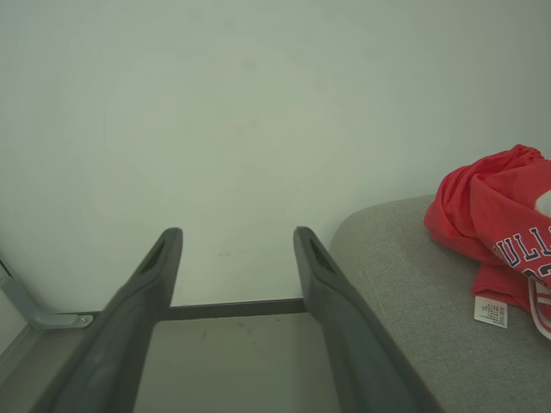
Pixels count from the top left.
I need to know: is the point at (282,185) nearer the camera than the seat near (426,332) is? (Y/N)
N
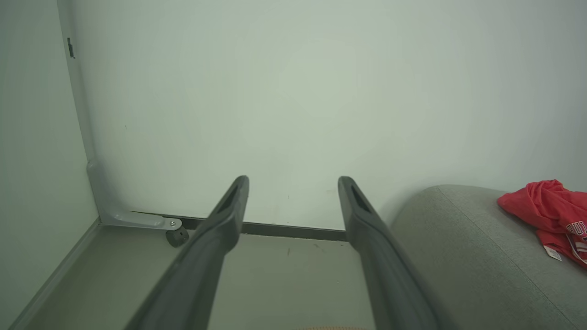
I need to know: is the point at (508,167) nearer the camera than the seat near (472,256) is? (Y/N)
N
